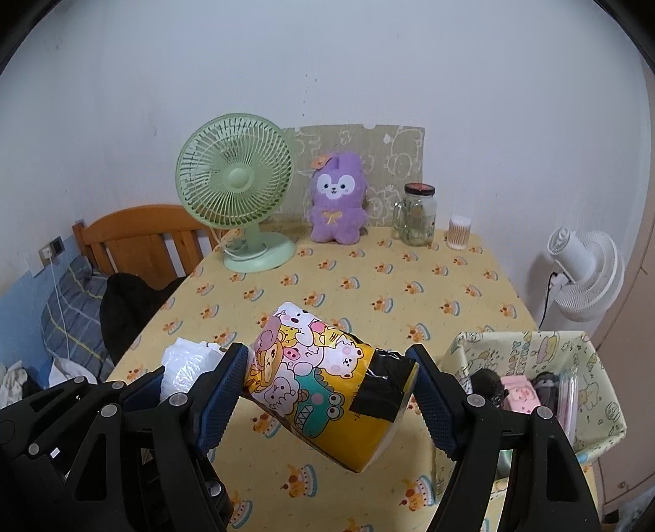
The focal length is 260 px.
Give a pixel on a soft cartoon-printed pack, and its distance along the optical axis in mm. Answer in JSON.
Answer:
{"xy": [325, 384], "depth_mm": 91}

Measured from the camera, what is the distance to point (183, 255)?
2.674 ft

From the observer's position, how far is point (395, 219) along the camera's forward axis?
615 millimetres

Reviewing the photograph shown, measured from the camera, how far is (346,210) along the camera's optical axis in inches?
23.19

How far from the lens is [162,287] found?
90.8 cm

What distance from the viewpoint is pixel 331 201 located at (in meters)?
0.59

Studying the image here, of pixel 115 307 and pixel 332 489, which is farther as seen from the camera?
pixel 115 307

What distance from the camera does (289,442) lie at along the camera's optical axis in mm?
229

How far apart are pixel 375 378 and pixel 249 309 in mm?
375

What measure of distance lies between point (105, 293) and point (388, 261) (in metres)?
0.93

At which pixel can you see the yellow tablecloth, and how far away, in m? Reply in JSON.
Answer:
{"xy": [371, 283], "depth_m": 0.476}

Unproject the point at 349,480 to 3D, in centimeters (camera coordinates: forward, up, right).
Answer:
(18.9, -20.9, 2.2)

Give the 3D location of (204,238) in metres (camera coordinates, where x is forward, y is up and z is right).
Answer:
(0.788, 0.096, -0.408)

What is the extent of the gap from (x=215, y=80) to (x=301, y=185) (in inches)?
16.20

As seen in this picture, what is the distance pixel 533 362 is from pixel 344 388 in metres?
0.27

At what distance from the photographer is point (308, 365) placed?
0.320ft

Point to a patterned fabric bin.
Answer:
(594,396)

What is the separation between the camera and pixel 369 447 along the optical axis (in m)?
0.07

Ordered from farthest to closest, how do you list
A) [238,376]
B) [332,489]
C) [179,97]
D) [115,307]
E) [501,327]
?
[115,307] → [179,97] → [501,327] → [332,489] → [238,376]

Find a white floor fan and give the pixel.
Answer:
(585,271)

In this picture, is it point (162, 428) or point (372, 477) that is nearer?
point (162, 428)
